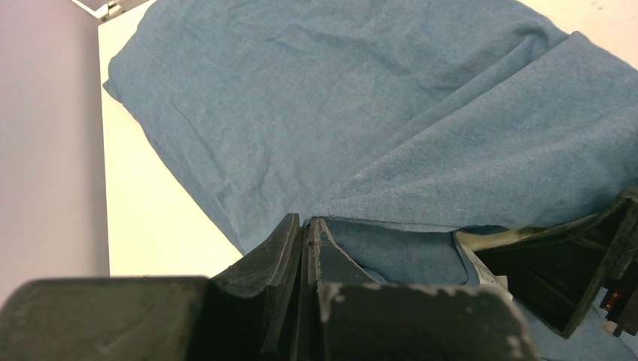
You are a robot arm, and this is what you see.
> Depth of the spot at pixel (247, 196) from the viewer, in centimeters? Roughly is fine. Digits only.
34
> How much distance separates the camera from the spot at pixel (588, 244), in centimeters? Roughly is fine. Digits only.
19
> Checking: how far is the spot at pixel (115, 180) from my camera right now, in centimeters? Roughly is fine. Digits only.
52
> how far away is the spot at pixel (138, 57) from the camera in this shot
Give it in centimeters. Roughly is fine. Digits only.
40
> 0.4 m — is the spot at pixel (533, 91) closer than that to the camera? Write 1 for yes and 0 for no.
1
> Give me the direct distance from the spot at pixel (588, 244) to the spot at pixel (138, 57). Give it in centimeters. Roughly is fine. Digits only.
48
